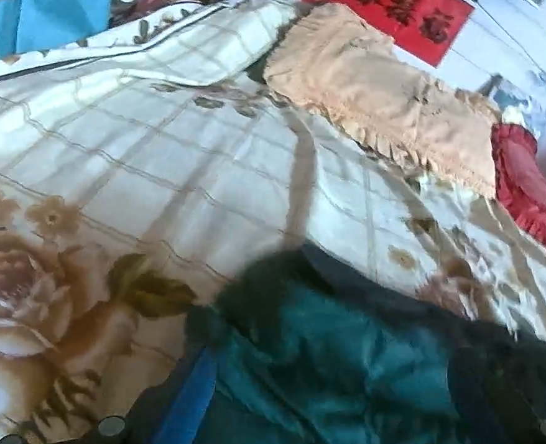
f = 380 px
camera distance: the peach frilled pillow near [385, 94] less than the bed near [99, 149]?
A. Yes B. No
B
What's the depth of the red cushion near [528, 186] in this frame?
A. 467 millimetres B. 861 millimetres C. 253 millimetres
B
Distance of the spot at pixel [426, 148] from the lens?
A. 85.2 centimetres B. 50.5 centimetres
A
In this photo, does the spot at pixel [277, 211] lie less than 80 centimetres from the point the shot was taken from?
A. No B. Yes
B
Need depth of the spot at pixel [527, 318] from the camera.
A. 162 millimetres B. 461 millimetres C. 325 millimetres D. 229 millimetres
B
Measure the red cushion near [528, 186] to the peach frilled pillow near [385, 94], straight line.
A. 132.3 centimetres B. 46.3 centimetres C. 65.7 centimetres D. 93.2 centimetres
B
